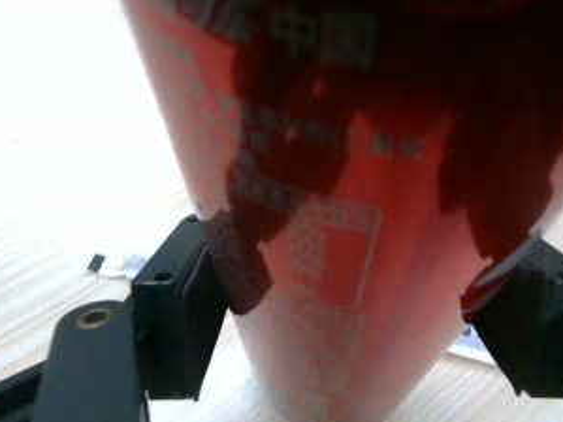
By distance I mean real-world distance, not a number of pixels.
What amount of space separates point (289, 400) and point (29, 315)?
140 millimetres

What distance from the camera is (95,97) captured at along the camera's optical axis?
277 mm

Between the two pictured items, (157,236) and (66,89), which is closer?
(157,236)

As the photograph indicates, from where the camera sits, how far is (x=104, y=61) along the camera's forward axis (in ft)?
1.00

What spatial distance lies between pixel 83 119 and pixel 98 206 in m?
0.07

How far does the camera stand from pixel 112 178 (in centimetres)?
23.3

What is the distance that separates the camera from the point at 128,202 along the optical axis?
0.22 m

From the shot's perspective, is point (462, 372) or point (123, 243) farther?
point (123, 243)

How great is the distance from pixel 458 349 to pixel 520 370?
3.85 inches

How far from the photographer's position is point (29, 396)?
6.5 centimetres

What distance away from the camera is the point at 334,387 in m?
0.08

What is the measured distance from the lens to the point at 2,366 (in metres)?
0.17

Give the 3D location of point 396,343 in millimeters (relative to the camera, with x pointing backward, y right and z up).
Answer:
(-66, 19, -22)

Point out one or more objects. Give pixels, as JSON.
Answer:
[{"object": "red can", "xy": [356, 172]}]

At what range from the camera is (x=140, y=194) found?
225 millimetres

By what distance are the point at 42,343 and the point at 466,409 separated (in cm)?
17.3

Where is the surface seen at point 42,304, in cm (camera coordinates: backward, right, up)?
(-18.7, -10.4, -4.1)
